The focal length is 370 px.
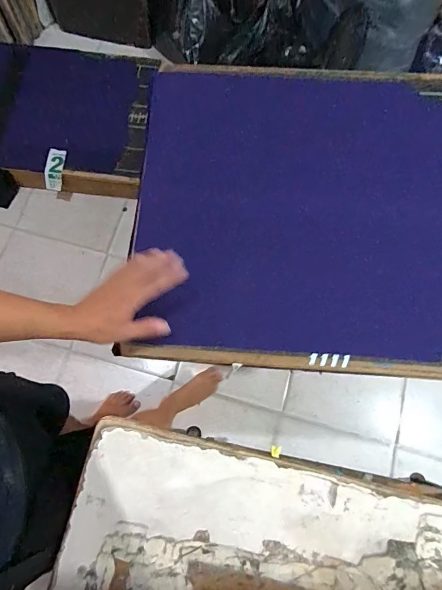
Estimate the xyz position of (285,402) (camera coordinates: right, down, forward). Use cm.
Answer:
(22.6, 38.5, 133.4)

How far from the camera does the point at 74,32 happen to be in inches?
71.95

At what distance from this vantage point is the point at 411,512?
1.806ft

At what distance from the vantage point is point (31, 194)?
5.072 feet

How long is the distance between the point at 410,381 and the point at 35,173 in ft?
5.61

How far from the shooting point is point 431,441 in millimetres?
1378

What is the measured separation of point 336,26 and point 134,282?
53.28 inches

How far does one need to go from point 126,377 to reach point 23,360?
39.0 cm

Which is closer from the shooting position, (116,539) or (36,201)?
(116,539)

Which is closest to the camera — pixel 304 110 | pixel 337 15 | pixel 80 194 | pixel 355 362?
pixel 355 362

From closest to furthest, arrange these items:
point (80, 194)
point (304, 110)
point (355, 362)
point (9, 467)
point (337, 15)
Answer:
point (9, 467) < point (355, 362) < point (304, 110) < point (337, 15) < point (80, 194)

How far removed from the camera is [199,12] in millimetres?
1553

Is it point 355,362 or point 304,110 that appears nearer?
point 355,362

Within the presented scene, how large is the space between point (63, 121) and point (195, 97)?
103.1 cm

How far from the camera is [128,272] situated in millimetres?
548

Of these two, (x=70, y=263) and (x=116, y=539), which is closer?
(x=116, y=539)

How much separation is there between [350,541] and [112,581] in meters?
0.35

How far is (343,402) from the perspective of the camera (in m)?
1.39

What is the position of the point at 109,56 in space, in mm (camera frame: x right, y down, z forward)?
(-506, -1073, 1662)

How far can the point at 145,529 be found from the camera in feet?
1.77

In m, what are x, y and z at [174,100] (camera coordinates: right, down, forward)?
(-0.099, -0.401, 0.767)

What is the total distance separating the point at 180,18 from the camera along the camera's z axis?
1.59 metres

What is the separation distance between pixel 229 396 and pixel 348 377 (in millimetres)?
472
